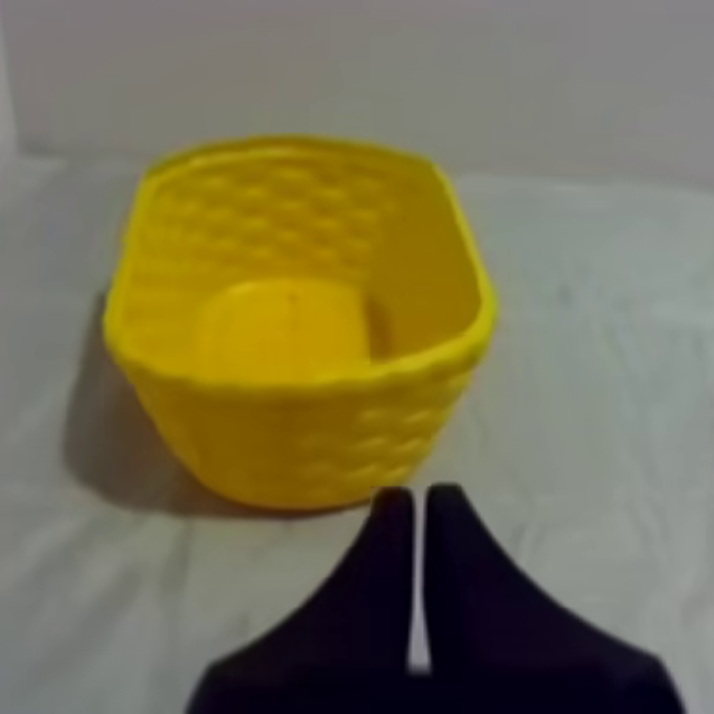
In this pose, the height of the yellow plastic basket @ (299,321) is 115 millimetres.
